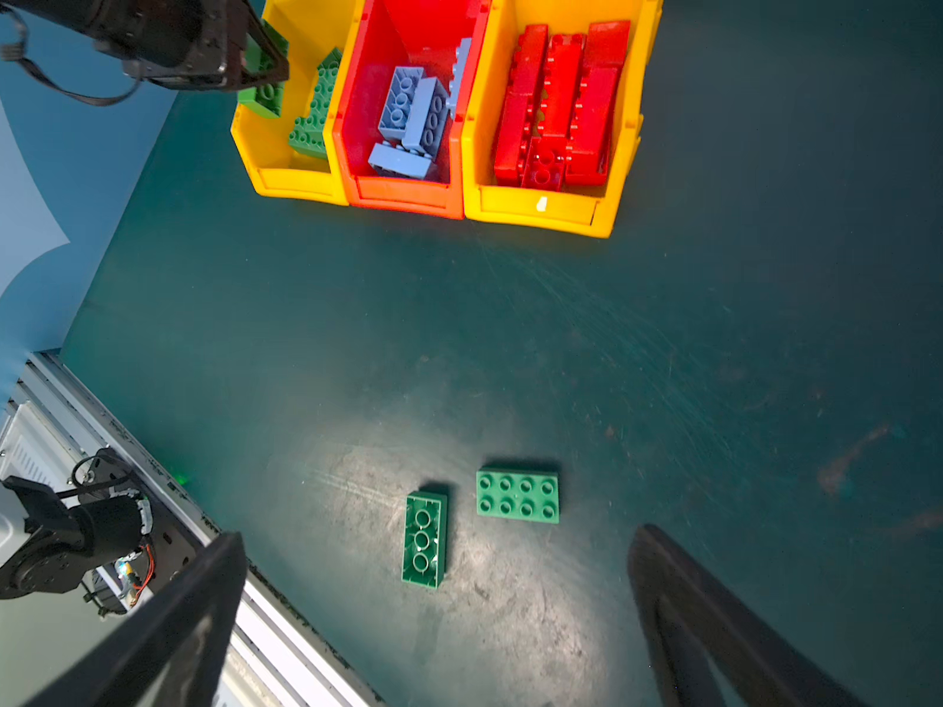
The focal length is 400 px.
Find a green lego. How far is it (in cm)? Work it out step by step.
Location: (512, 494)
Edges: (477, 492), (558, 498)
Size in pixels = √((558 - 477)² + (498 - 492)²) = 81 px
True size ≈ 6.2 cm
Distance = focal length · true size / size in pixels = 400 · 6.2 / 81 = 30.6 cm
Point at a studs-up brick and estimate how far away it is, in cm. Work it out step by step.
Location: (426, 124)
Edges: (417, 151), (438, 80)
Size in pixels = √((438 - 417)² + (151 - 80)²) = 74 px
True size ≈ 6.8 cm
Distance = focal length · true size / size in pixels = 400 · 6.8 / 74 = 36.8 cm
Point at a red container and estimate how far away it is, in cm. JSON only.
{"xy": [410, 33], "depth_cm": 38.5}
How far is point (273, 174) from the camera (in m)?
0.416
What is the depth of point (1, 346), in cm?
54.0
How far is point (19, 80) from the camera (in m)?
0.449
